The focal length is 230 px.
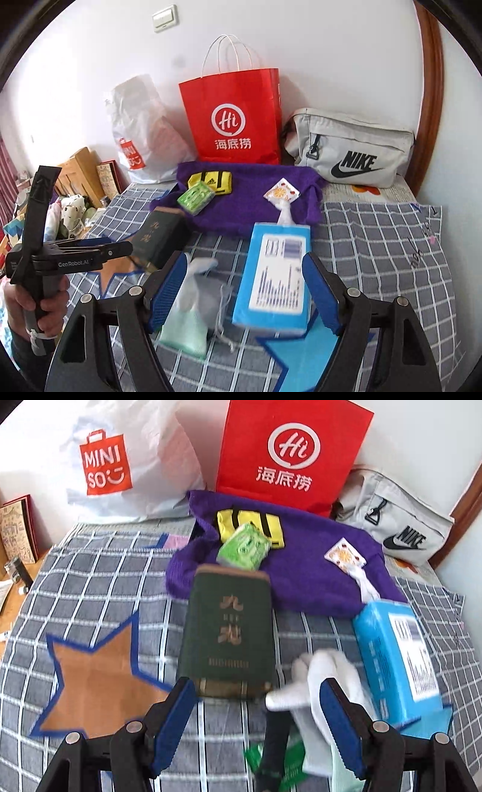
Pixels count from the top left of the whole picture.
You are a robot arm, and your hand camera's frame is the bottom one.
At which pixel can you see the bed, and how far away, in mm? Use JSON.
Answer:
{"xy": [87, 603], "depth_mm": 246}

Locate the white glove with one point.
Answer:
[320,680]

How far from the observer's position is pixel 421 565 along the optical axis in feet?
1.62

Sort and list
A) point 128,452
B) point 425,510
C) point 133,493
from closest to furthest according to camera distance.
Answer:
1. point 128,452
2. point 133,493
3. point 425,510

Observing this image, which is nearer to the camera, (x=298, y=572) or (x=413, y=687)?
(x=413, y=687)

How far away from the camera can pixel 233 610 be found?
7.90 inches

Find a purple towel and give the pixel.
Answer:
(298, 584)

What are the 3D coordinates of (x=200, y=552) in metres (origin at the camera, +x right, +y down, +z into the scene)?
(-0.053, -0.058, 0.291)

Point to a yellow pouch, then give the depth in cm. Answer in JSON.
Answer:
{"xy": [248, 517], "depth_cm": 36.1}

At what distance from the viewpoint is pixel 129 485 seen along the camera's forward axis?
0.27 m

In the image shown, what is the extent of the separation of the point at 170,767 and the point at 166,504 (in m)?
0.35

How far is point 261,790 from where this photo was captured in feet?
0.49

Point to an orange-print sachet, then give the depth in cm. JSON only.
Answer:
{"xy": [345, 554], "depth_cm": 37.6}

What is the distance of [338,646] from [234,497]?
296 mm

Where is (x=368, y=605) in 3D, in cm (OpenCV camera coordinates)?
(16.2, 0.9, 25.9)

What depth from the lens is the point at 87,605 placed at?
0.799 ft

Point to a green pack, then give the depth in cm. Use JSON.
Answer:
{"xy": [244, 548], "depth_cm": 28.8}

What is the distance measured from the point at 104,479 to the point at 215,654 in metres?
0.29

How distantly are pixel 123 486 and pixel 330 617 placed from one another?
0.35 m

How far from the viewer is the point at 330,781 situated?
0.526ft

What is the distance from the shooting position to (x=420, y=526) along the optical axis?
1.256 ft

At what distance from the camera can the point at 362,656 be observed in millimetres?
263

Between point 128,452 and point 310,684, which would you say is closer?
point 310,684
